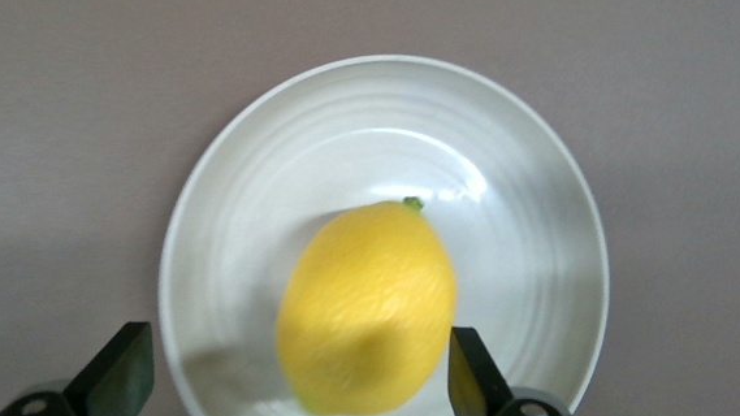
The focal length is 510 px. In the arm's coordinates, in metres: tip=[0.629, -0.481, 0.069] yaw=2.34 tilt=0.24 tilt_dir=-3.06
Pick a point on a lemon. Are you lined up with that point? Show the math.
Lemon: pixel (364, 317)
Going straight down, the gripper lands at: (299, 344)
Offset right in the picture: about 0.021 m
Offset up in the picture: about 0.009 m
Picture right, in the arm's axes = (cos(yaw), sin(yaw)) = (cos(2.34), sin(2.34)) = (-0.696, 0.718)
Picture up, in the arm's axes = (-sin(yaw), cos(yaw)) = (-0.718, -0.696)
Move = offset right * picture right + offset up * picture up = 0.021 * (-0.696, 0.718) + 0.009 * (-0.718, -0.696) = (-0.021, 0.009) m
New position = tip + move = (0.629, -0.481) + (-0.021, 0.009) = (0.608, -0.472) m
Distance to move = sqrt((-0.021)^2 + 0.009^2) = 0.023 m
Lined up (within 0.02 m)? 0.023 >= 0.02, so no
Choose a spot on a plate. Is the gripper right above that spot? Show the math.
Plate: pixel (359, 131)
Going straight down, the gripper lands at: (299, 344)
Offset right in the picture: about 0.033 m
Offset up in the picture: about 0.081 m
Picture right, in the arm's axes = (cos(yaw), sin(yaw)) = (cos(2.34), sin(2.34)) = (-0.696, 0.718)
Picture up, in the arm's axes = (-sin(yaw), cos(yaw)) = (-0.718, -0.696)
Move = offset right * picture right + offset up * picture up = 0.033 * (-0.696, 0.718) + 0.081 * (-0.718, -0.696) = (-0.081, -0.033) m
New position = tip + move = (0.629, -0.481) + (-0.081, -0.033) = (0.548, -0.514) m
Distance to move = sqrt((-0.081)^2 + (-0.033)^2) = 0.087 m
Lined up (within 0.02 m)? 0.087 >= 0.02, so no
